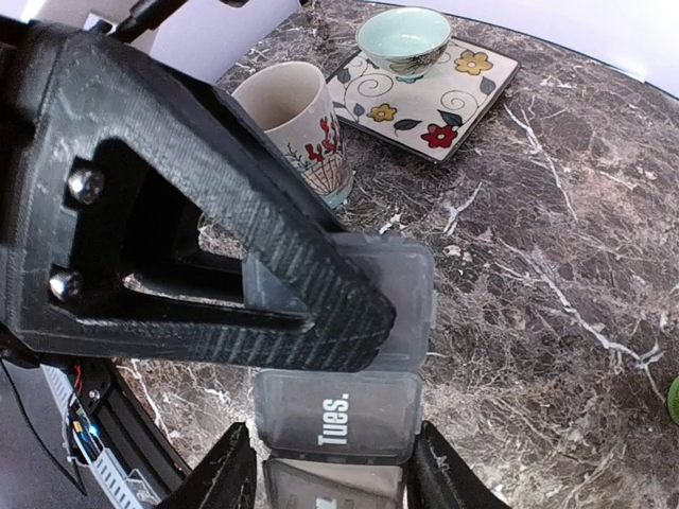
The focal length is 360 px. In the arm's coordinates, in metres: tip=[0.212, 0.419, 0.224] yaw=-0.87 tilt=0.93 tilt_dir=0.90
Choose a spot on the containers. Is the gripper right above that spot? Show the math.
Containers: at (337, 416)
Where the gripper would land: (330, 439)
Gap right in the image ≈ 0.007 m
Gap up in the image ≈ 0.006 m
Image right, in the arm's axes = (cos(yaw), sin(yaw)) = (cos(-0.87), sin(-0.87)) = (0.645, -0.764)
Image up, in the arm's axes = (-sin(yaw), cos(yaw)) = (0.764, 0.645)
Move = gap right × image right + gap up × image up = 0.007 × (0.645, -0.764) + 0.006 × (0.764, 0.645) = (0.009, -0.001) m
New position = tip + move = (0.212, 0.419) + (0.009, -0.001) = (0.221, 0.418) m
Length of the move = √(0.009² + (-0.001)²) = 0.009 m
Lined up (within 0.02 m)? 0.009 < 0.02, so yes
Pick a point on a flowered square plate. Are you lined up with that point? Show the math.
Flowered square plate: at (472, 85)
Where the gripper would land: (330, 439)
Gap right in the image ≈ 0.129 m
Gap up in the image ≈ 0.364 m
Image right, in the arm's axes = (cos(yaw), sin(yaw)) = (cos(-0.87), sin(-0.87)) = (0.645, -0.764)
Image up, in the arm's axes = (-sin(yaw), cos(yaw)) = (0.764, 0.645)
Move = gap right × image right + gap up × image up = 0.129 × (0.645, -0.764) + 0.364 × (0.764, 0.645) = (0.361, 0.136) m
New position = tip + move = (0.212, 0.419) + (0.361, 0.136) = (0.573, 0.555) m
Length of the move = √(0.361² + 0.136²) = 0.386 m
Lined up (within 0.02 m)? 0.386 ≥ 0.02, so no
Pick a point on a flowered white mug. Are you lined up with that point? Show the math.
Flowered white mug: at (297, 117)
Where the gripper would land: (330, 439)
Gap right in the image ≈ -0.045 m
Gap up in the image ≈ 0.215 m
Image right, in the arm's axes = (cos(yaw), sin(yaw)) = (cos(-0.87), sin(-0.87)) = (0.645, -0.764)
Image up, in the arm's axes = (-sin(yaw), cos(yaw)) = (0.764, 0.645)
Move = gap right × image right + gap up × image up = -0.045 × (0.645, -0.764) + 0.215 × (0.764, 0.645) = (0.135, 0.173) m
New position = tip + move = (0.212, 0.419) + (0.135, 0.173) = (0.347, 0.592) m
Length of the move = √(0.135² + 0.173²) = 0.219 m
Lined up (within 0.02 m)? 0.219 ≥ 0.02, so no
